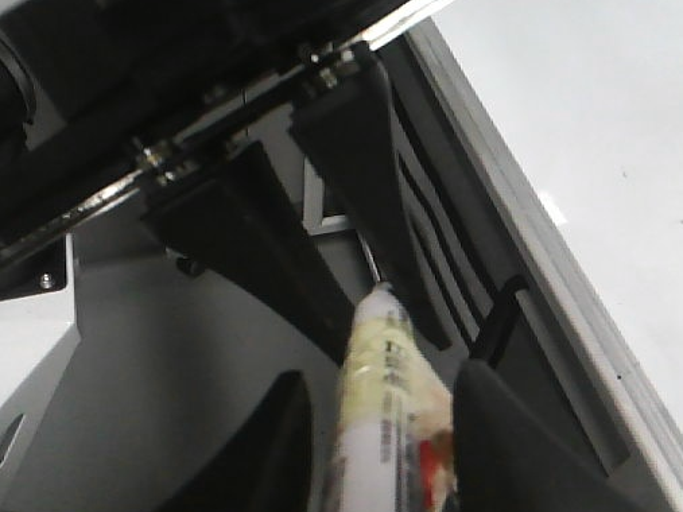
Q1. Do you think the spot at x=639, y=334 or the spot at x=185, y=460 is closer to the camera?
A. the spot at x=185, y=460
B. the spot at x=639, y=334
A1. B

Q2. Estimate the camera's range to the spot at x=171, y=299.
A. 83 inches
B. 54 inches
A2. B

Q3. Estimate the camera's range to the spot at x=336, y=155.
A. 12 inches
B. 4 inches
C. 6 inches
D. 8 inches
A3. C

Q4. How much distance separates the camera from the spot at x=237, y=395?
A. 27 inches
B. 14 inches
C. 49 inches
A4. C

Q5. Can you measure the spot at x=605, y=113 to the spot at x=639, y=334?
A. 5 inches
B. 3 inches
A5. A

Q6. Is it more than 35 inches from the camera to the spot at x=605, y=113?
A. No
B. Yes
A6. A

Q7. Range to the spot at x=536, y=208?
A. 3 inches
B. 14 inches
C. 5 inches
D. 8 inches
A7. B

